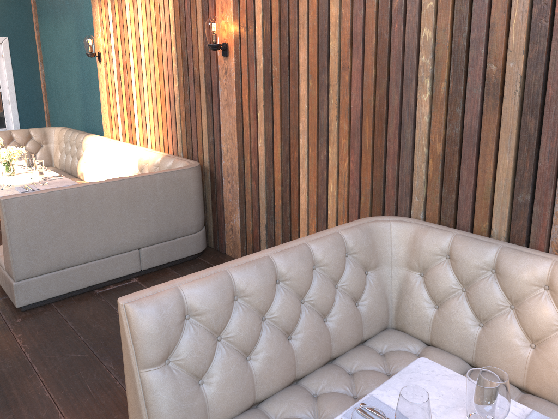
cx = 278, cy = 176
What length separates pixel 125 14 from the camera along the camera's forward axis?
17.4 feet

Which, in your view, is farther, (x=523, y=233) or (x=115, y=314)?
(x=115, y=314)

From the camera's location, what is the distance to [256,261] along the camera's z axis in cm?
218

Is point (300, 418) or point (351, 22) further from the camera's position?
point (351, 22)

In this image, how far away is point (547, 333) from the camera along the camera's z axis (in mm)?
2089

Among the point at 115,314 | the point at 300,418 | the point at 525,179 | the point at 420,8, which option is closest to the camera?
the point at 300,418

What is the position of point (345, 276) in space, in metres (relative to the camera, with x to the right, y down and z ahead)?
(0.34, 0.51, 2.48)

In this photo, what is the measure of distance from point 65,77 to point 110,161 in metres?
2.45

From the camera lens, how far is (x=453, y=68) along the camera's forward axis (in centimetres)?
251

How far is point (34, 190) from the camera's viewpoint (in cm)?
424

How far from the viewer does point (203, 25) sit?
4.18 meters

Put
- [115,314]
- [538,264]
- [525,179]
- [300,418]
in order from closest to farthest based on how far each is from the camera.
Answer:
[300,418] < [538,264] < [525,179] < [115,314]

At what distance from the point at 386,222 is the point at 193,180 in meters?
2.06

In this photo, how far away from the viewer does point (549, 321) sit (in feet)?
6.83

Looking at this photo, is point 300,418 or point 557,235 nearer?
point 300,418

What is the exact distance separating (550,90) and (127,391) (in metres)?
2.22

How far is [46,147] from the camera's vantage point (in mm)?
7083

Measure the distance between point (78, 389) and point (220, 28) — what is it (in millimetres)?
2725

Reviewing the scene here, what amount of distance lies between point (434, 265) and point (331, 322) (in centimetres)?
62

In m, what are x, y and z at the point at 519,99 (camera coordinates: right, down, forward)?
(1.14, -0.37, 2.29)

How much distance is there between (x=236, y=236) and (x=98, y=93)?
3.31 metres

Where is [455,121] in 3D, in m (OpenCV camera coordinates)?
(0.93, -0.29, 2.55)

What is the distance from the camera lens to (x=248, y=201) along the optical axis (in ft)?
13.4
